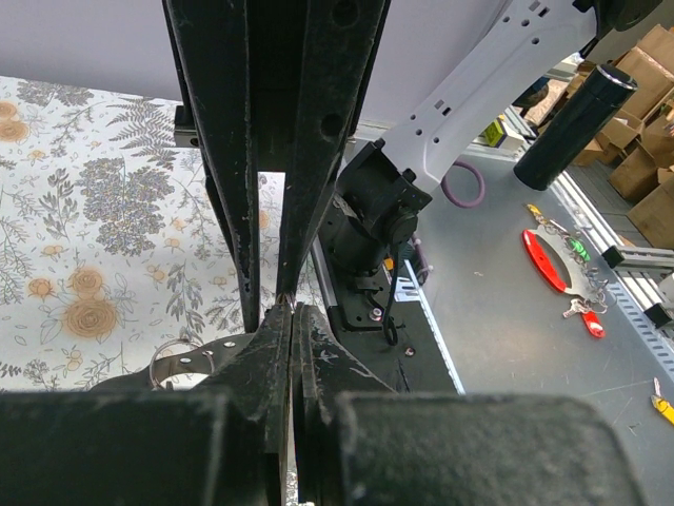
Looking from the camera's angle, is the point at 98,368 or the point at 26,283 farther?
the point at 26,283

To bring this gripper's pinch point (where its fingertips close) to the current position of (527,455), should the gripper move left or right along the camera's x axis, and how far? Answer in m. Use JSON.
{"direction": "right", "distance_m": 0.026}

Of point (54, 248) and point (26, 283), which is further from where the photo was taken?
point (54, 248)

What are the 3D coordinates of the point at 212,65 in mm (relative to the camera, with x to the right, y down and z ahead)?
(-36, -54, 129)

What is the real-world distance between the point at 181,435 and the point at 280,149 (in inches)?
6.40

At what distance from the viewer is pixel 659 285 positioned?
767 millimetres

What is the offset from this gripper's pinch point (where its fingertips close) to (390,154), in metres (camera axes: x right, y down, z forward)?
(0.063, -0.114, 0.290)

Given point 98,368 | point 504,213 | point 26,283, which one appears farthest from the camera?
point 504,213

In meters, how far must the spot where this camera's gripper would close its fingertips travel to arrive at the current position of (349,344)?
0.337

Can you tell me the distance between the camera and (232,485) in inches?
1.68

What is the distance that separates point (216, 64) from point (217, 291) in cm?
35.9

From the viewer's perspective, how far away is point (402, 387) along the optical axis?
464mm

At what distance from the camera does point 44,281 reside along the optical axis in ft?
1.313

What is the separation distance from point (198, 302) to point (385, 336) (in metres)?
0.197

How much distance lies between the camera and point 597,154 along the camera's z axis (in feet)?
10.279

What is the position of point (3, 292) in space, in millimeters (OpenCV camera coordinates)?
(-298, 35, 380)

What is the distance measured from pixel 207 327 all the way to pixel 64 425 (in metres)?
0.420

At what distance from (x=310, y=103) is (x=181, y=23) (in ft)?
0.137

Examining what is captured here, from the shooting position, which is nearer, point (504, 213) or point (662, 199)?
point (504, 213)

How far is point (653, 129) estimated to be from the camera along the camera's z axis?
9.702ft

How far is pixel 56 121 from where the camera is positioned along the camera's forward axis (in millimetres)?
538

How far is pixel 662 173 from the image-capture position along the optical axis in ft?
8.642

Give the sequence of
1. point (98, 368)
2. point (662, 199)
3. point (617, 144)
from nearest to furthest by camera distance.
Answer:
point (98, 368) → point (662, 199) → point (617, 144)

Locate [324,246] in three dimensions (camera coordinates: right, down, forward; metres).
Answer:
(-0.016, -0.008, 0.544)

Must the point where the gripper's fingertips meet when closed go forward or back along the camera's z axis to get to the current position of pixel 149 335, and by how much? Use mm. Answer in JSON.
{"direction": "forward", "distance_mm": 256}

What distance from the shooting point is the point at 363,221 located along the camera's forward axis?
1.478 feet

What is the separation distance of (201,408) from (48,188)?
1.769 ft
